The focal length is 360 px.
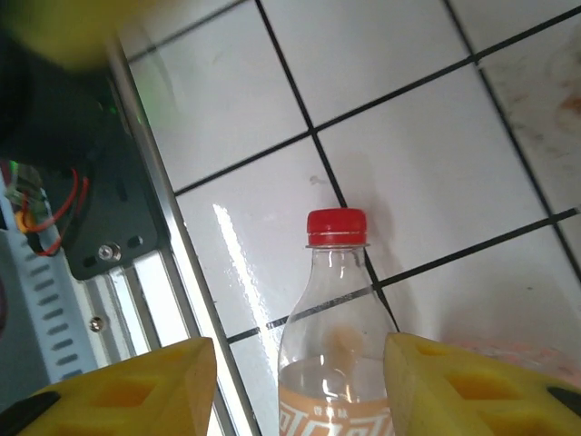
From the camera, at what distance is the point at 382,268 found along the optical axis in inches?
8.16

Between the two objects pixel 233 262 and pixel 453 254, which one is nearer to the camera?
pixel 453 254

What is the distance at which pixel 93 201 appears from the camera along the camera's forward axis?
0.24 metres

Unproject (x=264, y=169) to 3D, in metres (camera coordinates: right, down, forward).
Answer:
(-0.016, -0.033, 0.223)

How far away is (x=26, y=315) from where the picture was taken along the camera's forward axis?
0.25 meters

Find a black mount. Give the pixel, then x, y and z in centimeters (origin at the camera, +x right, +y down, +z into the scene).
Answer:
(100, 226), at (-12.5, 0.3, 23.5)

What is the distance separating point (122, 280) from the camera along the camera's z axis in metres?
0.24

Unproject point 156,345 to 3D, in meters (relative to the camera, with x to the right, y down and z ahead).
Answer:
(-0.086, 0.080, 0.230)

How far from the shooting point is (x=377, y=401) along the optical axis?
15.5 cm

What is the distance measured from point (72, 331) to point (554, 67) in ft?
1.11

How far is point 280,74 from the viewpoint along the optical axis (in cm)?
22.4

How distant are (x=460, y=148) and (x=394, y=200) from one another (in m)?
0.05

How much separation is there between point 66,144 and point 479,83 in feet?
0.80

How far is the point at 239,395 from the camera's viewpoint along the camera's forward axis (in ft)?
0.72

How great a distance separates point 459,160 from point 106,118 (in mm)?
222

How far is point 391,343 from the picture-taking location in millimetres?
85

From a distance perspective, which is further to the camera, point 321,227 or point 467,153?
point 467,153

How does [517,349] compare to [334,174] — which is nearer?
[517,349]
